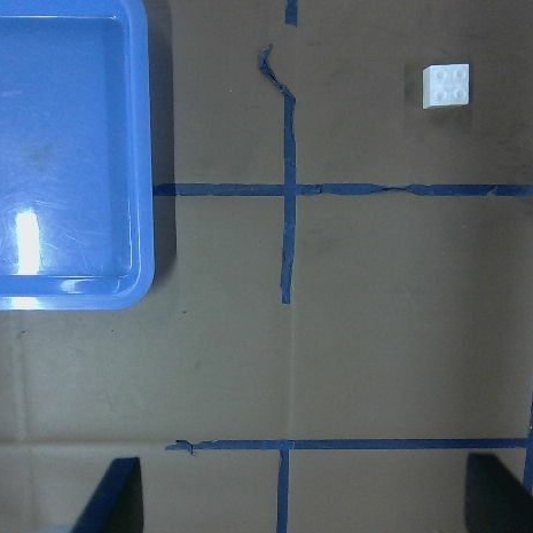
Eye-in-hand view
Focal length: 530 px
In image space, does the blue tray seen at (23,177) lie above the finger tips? yes
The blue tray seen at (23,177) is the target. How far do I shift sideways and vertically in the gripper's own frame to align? 219 millimetres left / 115 millimetres up
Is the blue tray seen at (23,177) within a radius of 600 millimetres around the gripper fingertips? yes
